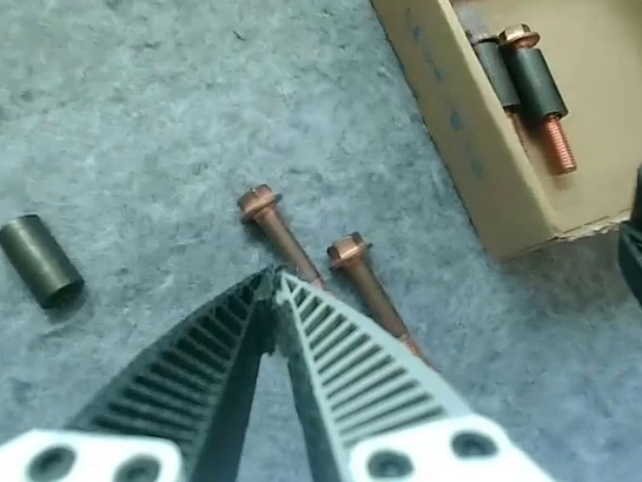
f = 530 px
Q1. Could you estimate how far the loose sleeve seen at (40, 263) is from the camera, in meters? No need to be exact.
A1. It's about 0.20 m away.

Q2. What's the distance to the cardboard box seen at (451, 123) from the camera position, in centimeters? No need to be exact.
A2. 23 cm, roughly.

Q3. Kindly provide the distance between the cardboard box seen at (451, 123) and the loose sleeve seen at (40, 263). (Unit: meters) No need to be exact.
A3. Close to 0.18 m.

